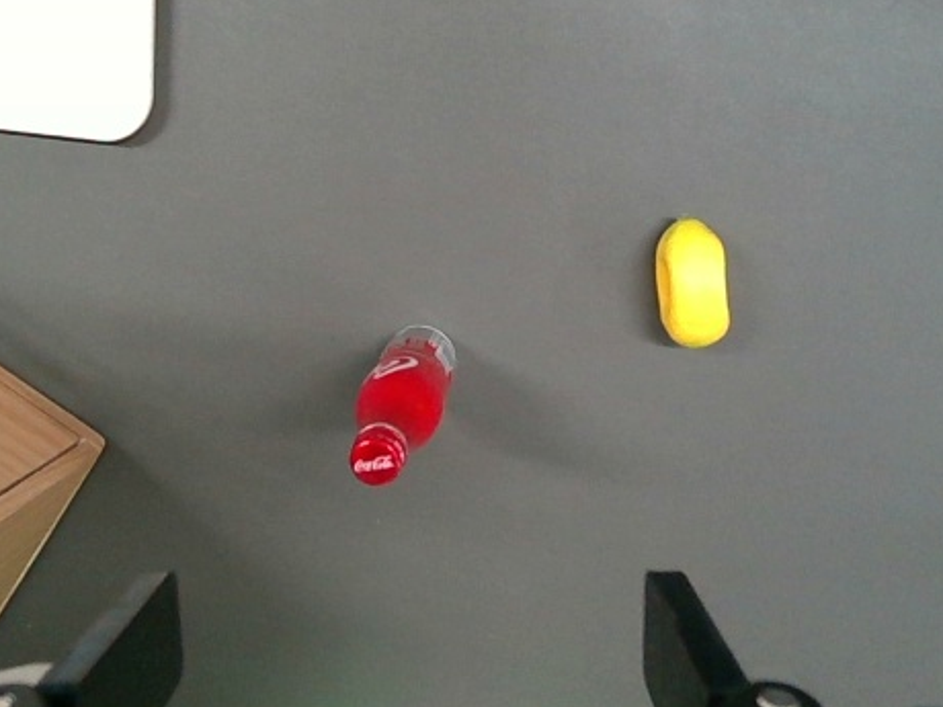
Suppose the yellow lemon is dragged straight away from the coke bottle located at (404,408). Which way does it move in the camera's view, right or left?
right

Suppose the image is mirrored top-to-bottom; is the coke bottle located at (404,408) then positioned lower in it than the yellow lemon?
no

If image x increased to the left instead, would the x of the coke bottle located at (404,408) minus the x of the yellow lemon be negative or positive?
positive

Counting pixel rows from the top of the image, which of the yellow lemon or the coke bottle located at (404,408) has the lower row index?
the yellow lemon

